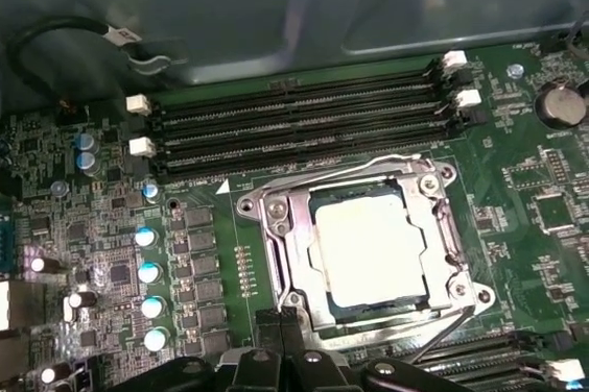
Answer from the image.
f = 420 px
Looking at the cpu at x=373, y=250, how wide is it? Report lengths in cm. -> 4.5 cm
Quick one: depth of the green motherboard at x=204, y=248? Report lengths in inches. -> 6.9 in
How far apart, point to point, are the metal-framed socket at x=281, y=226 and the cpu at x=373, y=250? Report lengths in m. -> 0.040 m
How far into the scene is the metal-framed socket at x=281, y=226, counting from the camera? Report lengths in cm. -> 18.0 cm
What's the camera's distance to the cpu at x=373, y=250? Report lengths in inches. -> 6.8 in
